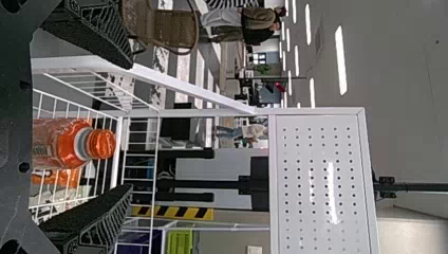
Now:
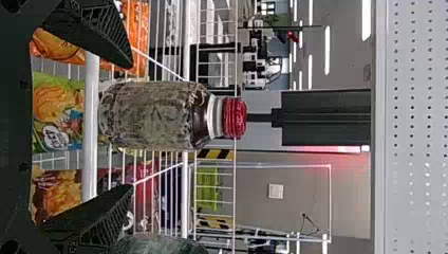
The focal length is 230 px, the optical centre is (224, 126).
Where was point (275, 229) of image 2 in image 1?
out of view
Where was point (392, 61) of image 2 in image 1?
[282, 188]
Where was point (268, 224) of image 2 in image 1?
out of view
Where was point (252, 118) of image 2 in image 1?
[220, 184]
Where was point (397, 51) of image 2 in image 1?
[287, 178]
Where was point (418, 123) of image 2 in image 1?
[307, 246]
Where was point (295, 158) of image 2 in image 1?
hidden
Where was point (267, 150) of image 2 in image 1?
[246, 209]
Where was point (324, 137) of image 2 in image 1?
hidden
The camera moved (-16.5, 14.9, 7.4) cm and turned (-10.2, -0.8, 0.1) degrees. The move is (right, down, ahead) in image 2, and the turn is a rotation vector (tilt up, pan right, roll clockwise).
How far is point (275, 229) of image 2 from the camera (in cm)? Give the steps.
In image 1: out of view, so can't triangulate
Depth ≈ 198.3 cm
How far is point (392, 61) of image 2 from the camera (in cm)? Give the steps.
In image 1: (282, 188)
Lens distortion: small
Corrected for the turn = (282, 188) rotated by (10.2, 0.8, -0.1) degrees = (284, 146)
Parallax in x = 284 − 392 = -108 px
Pixels from centre = 284 − 224 = 60 px
Depth = (focal length × move right − pixels from centre × move ahead) / parallax = (230 × (-16.5) − 60 × 7.4) / (-108) = (-3795 − 444) / (-108) = -4239 / (-108) = 39.2 cm
